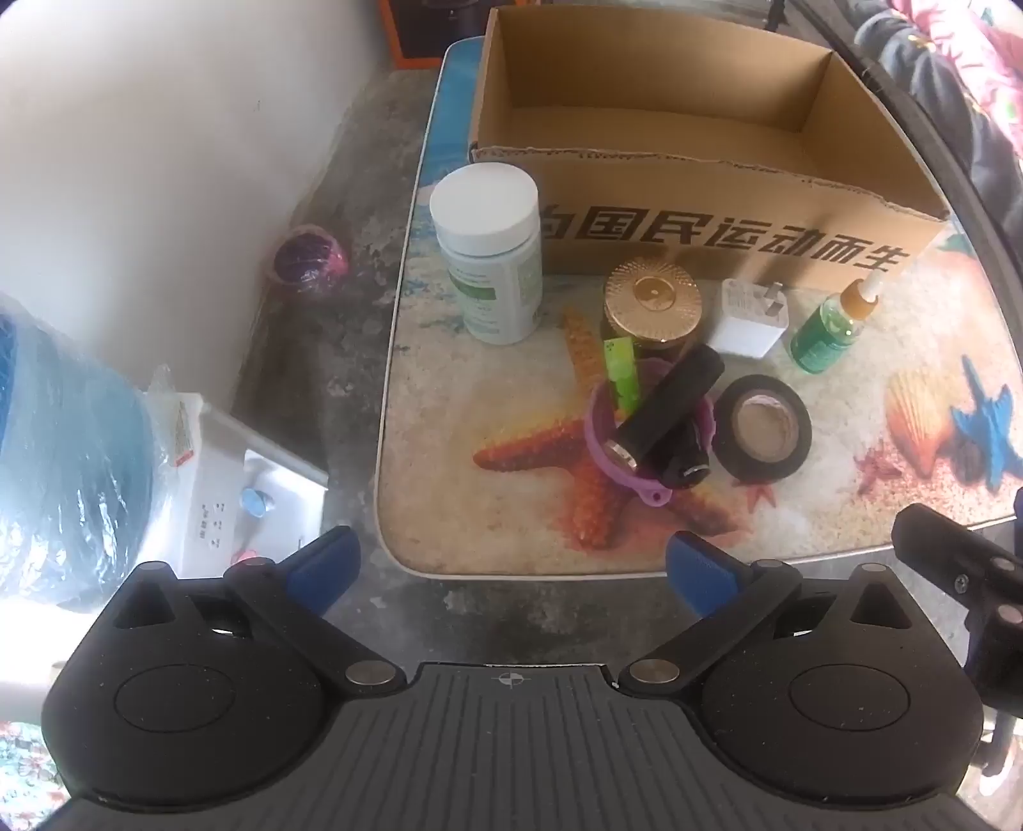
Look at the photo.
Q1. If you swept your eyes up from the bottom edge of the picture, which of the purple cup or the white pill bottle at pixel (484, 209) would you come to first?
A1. The purple cup.

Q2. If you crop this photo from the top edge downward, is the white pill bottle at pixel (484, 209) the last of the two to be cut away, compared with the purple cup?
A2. No.

